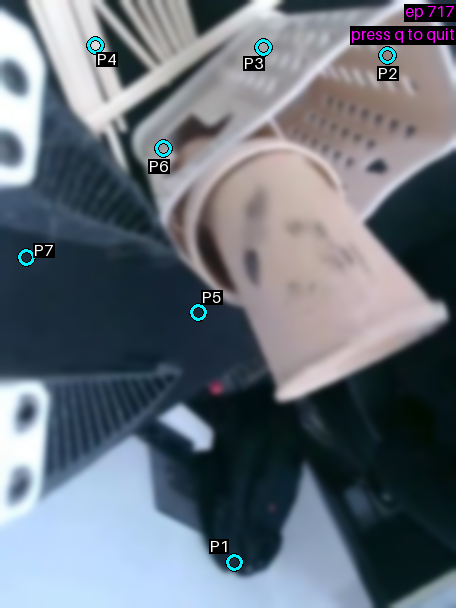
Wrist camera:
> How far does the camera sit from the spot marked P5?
That's 16.3 inches.
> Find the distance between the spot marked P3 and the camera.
It's about 9.7 inches away.
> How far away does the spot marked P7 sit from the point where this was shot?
It's roughly 13.6 inches from the lens.
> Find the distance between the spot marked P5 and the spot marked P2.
Straight line: 10.4 inches.
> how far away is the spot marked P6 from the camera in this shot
10.5 inches from the camera.
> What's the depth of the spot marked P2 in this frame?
Roughly 8.3 inches.
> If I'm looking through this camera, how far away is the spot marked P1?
35.6 inches from the camera.
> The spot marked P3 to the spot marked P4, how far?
Around 4.4 inches, point to point.
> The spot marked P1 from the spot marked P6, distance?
About 35.6 inches apart.
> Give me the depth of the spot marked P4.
Around 10.9 inches.
